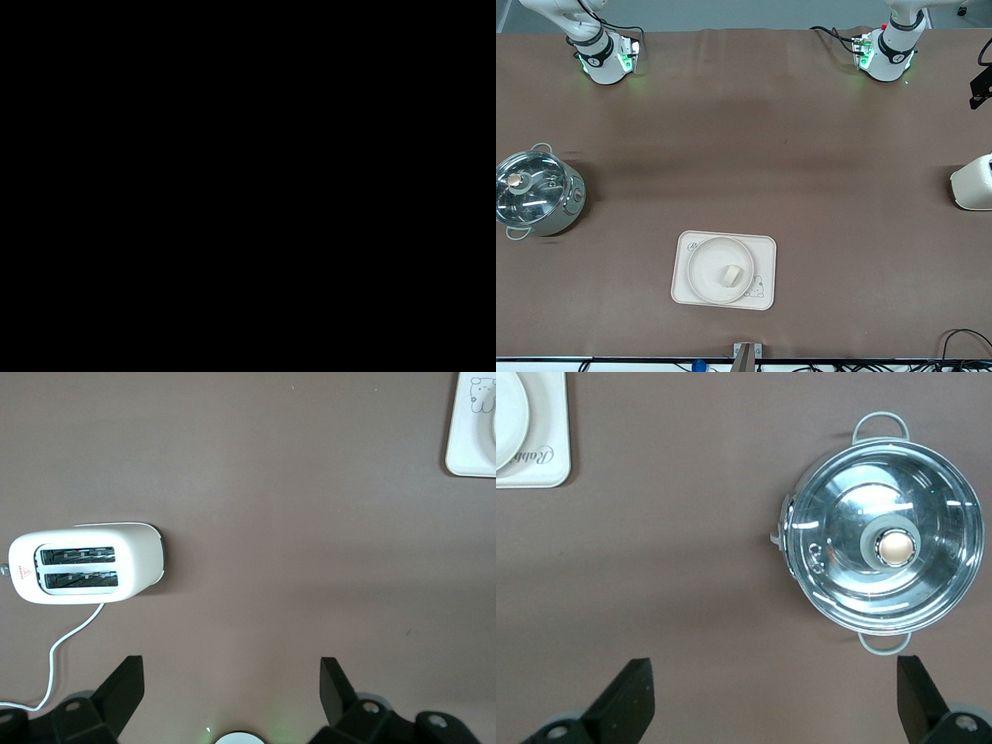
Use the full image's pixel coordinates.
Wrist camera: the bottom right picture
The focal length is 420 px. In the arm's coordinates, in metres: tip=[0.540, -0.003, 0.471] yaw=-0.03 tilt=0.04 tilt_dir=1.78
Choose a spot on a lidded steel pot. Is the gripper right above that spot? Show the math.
Lidded steel pot: at (886, 537)
Going straight down, the gripper lands at: (795, 539)
Gap right in the picture: about 0.102 m
Gap up in the picture: about 0.009 m
Picture right, in the arm's axes = (cos(yaw), sin(yaw)) = (cos(-0.03), sin(-0.03)) = (1.000, -0.030)
Picture up, in the arm's axes = (-sin(yaw), cos(yaw)) = (0.030, 1.000)
Move = gap right * picture right + gap up * picture up = 0.102 * (1.000, -0.030) + 0.009 * (0.030, 1.000) = (0.102, 0.006) m
Target = tip + move = (0.540, -0.003) + (0.102, 0.006) = (0.642, 0.003) m
Length of the move = sqrt(0.102^2 + 0.006^2) = 0.102 m
Lined up (within 0.02 m)? 0.102 >= 0.02, so no
